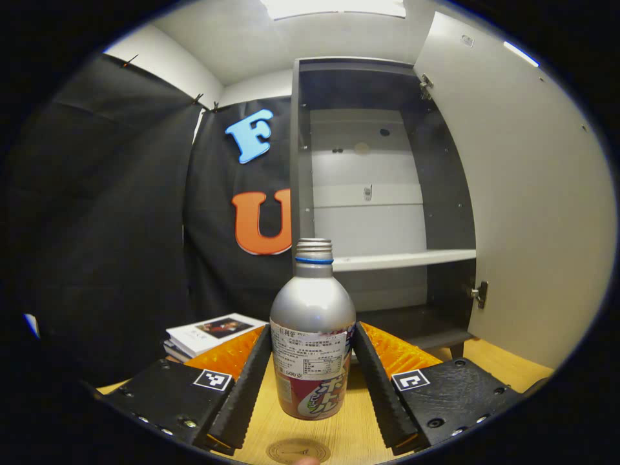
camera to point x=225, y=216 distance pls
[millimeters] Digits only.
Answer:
813
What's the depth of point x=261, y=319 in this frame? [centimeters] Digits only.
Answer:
74.8
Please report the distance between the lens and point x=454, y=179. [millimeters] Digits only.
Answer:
369
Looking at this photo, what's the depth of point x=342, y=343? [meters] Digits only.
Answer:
0.111
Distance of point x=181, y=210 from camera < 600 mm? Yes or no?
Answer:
No
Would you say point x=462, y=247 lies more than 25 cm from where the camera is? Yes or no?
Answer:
Yes
